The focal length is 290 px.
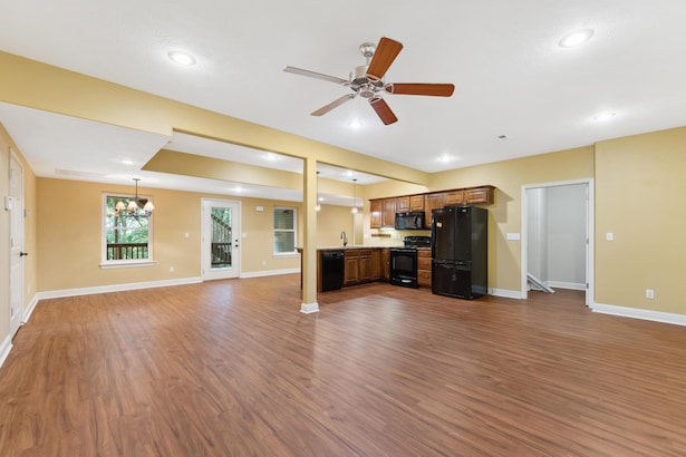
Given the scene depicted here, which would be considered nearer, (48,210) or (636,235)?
(636,235)

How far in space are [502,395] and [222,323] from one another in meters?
3.51

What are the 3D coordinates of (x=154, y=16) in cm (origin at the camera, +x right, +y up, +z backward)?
(-131, 148, -206)

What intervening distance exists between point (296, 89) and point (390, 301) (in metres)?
3.95

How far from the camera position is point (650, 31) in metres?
2.13

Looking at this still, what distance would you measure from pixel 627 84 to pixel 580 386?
9.69ft

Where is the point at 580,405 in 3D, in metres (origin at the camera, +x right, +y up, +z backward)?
(1.76, -1.31, -2.11)

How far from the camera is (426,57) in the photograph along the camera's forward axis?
2478mm

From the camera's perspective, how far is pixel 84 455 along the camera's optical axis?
1687mm

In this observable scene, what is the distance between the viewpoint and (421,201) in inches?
275

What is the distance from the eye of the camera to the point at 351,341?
3422 mm

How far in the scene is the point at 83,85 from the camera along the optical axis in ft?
9.22

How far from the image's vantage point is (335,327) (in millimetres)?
3946

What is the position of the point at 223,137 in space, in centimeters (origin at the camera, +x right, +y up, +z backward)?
(-151, 116, -374)

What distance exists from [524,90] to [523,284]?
3.98 meters

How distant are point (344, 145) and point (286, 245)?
5.39 m

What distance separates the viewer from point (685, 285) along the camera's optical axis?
397 cm

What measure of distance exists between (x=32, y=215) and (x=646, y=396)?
857 centimetres

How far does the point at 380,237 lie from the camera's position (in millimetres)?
8354

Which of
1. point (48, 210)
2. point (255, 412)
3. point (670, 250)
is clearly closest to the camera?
point (255, 412)

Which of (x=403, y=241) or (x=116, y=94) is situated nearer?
(x=116, y=94)

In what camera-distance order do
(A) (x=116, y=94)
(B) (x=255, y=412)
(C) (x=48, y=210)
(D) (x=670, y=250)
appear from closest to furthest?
1. (B) (x=255, y=412)
2. (A) (x=116, y=94)
3. (D) (x=670, y=250)
4. (C) (x=48, y=210)

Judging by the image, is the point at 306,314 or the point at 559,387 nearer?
the point at 559,387
